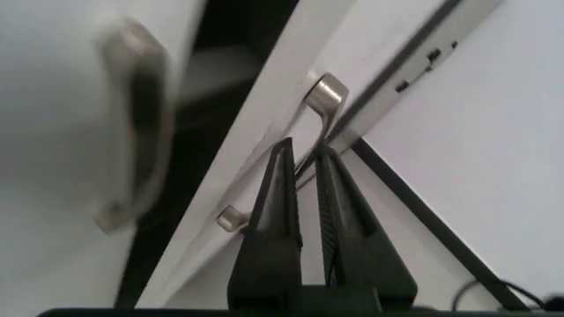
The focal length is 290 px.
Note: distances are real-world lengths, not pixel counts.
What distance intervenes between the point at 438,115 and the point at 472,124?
0.107 m

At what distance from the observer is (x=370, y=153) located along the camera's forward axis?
1076 mm

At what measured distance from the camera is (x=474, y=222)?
36.97 inches

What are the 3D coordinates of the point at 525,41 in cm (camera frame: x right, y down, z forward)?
(68.9, -34.0, 78.5)

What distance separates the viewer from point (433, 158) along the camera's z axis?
1.029 metres

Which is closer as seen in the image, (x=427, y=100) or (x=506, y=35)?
(x=506, y=35)

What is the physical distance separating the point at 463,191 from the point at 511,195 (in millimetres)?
135

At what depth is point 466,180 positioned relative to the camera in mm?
986

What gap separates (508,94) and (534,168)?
0.249 meters

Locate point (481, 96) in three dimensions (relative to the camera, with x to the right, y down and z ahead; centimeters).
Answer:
(63.4, -20.9, 88.5)

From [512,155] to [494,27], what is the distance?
0.395m

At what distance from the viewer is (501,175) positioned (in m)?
0.927

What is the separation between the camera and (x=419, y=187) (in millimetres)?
1011

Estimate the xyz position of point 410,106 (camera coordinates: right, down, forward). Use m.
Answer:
(0.463, -0.202, 1.010)

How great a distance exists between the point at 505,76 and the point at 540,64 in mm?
80

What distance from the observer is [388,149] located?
1.060m

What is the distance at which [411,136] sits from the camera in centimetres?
102.9

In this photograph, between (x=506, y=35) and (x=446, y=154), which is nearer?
(x=506, y=35)

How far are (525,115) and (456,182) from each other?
0.290m

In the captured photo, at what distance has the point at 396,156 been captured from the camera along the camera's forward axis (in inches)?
40.79
